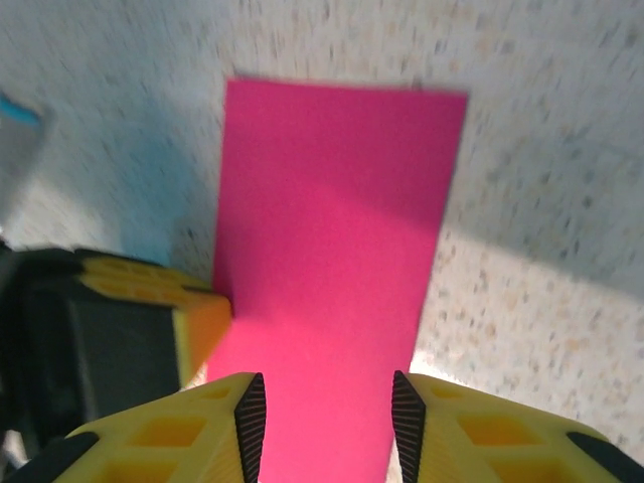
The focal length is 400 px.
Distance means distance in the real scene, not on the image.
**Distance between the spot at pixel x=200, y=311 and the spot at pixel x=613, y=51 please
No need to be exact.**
0.16 meters

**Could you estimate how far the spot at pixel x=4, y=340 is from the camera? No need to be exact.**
0.12 meters

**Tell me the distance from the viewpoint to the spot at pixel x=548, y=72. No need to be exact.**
0.12 meters

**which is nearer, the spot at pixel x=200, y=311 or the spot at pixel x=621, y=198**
the spot at pixel x=621, y=198

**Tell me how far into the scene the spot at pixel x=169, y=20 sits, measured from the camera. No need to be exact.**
0.18 meters

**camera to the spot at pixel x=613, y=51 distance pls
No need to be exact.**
0.11 meters

